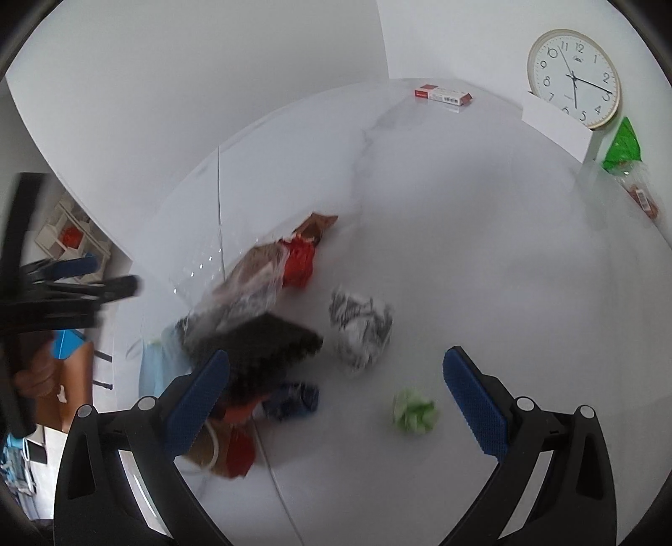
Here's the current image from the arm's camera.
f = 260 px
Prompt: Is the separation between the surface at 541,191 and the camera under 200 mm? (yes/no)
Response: No.

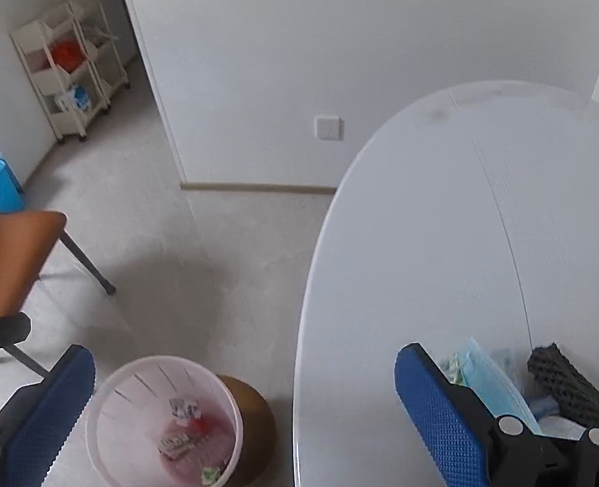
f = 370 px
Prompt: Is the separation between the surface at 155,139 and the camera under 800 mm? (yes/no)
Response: No.

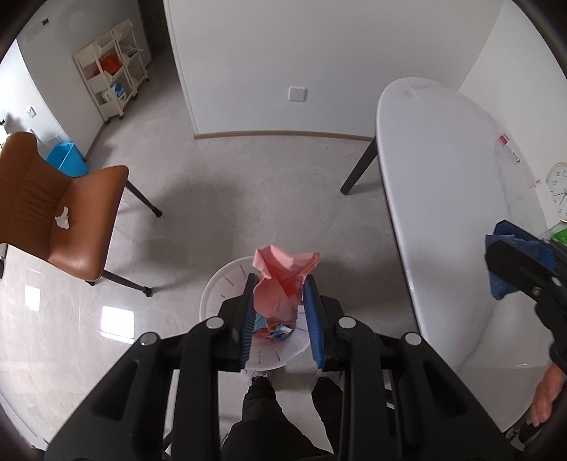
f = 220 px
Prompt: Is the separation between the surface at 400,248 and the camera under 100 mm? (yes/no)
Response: No.

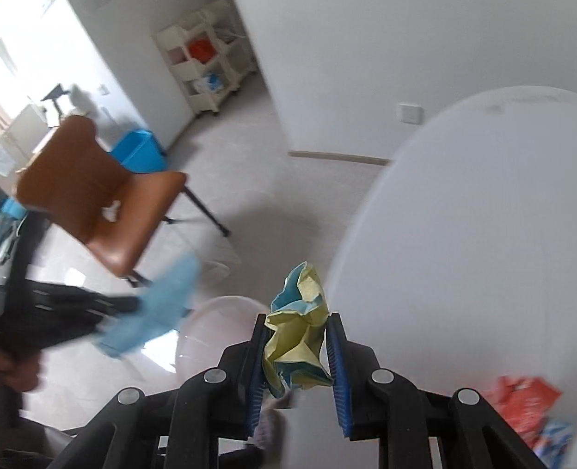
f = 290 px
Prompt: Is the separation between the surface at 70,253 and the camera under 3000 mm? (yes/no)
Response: Yes.

